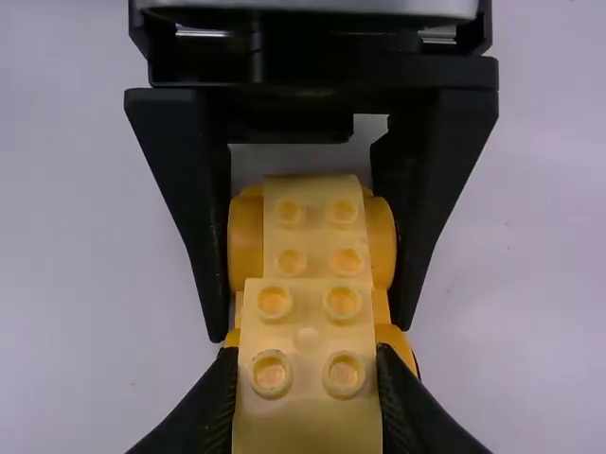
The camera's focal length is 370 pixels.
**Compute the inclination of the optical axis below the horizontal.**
64 degrees

